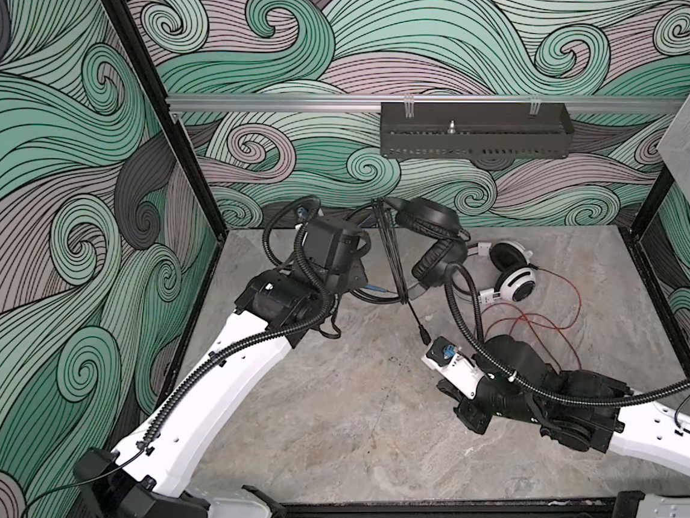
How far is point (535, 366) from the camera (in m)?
0.528
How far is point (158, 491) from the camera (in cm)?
38.8
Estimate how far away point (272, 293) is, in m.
0.490
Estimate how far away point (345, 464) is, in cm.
83.8
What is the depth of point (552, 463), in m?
0.841
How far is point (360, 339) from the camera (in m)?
1.016
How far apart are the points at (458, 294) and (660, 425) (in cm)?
63.7
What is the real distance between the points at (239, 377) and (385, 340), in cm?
59.0
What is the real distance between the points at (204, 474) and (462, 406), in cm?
54.1
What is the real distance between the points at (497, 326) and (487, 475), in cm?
33.6
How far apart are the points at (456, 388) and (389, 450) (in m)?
0.317
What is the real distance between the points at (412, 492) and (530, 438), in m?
0.257
